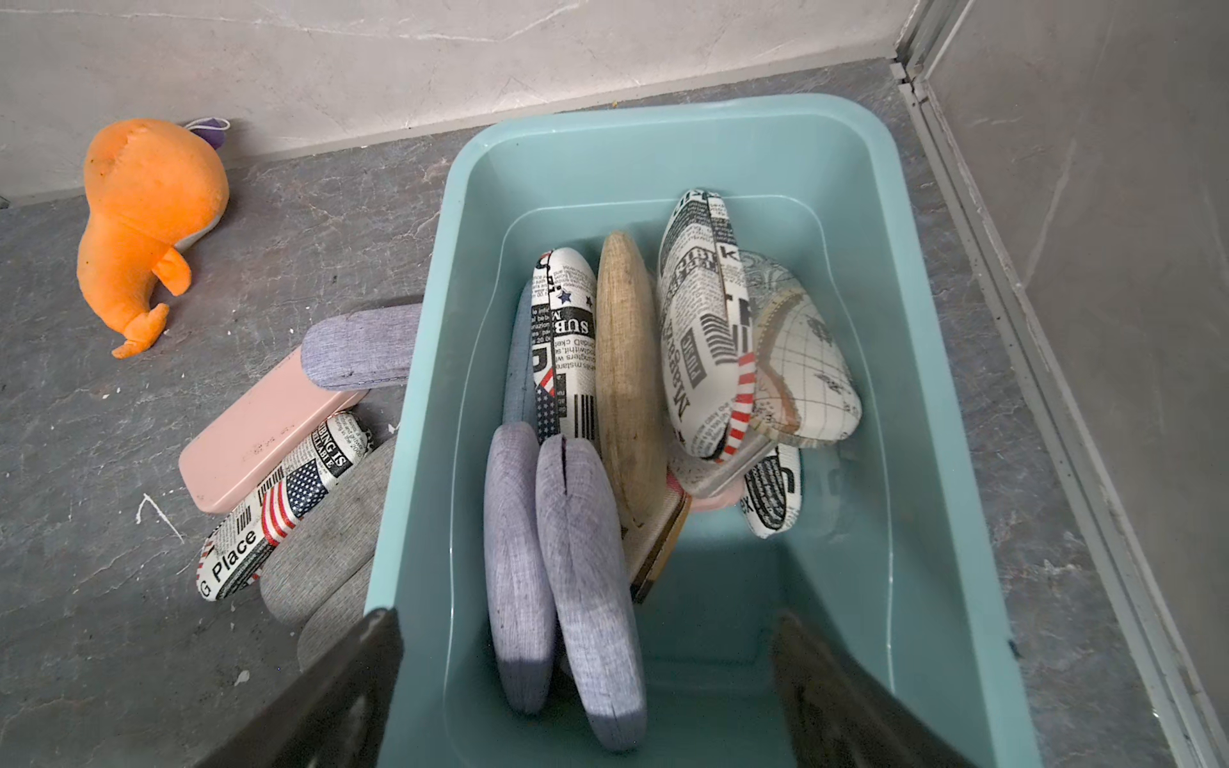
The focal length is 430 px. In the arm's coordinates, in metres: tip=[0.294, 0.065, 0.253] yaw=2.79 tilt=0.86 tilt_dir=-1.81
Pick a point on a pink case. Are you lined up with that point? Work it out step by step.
Pink case: pixel (249, 438)
Going straight down, the gripper lands at: (618, 604)
Gap right in the picture: about -0.323 m
Gap up in the picture: about 0.106 m
Picture right, in the arm's axes = (cos(yaw), sin(yaw)) = (cos(2.79), sin(2.79)) = (-0.939, 0.344)
Picture up, in the arm's axes = (-sin(yaw), cos(yaw)) = (-0.344, -0.939)
Move = gap right * picture right + gap up * picture up = -0.323 * (-0.939, 0.344) + 0.106 * (-0.344, -0.939) = (0.267, -0.211) m
New position = tip + move = (0.294, 0.065) + (0.267, -0.211) = (0.561, -0.146) m
Distance to move = sqrt(0.267^2 + (-0.211)^2) = 0.340 m
Lined up (within 0.02 m)? 0.340 >= 0.02, so no
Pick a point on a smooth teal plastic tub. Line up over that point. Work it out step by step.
Smooth teal plastic tub: pixel (881, 566)
Going straight down, the gripper lands at: (618, 604)
Gap right in the picture: about 0.114 m
Gap up in the picture: about 0.014 m
Picture right, in the arm's axes = (cos(yaw), sin(yaw)) = (cos(2.79), sin(2.79)) = (-0.939, 0.344)
Picture up, in the arm's axes = (-sin(yaw), cos(yaw)) = (-0.344, -0.939)
Move = gap right * picture right + gap up * picture up = 0.114 * (-0.939, 0.344) + 0.014 * (-0.344, -0.939) = (-0.112, 0.026) m
New position = tip + move = (0.294, 0.065) + (-0.112, 0.026) = (0.182, 0.091) m
Distance to move = sqrt((-0.112)^2 + 0.026^2) = 0.115 m
Lined up already (within 0.02 m)? 0.115 >= 0.02, so no
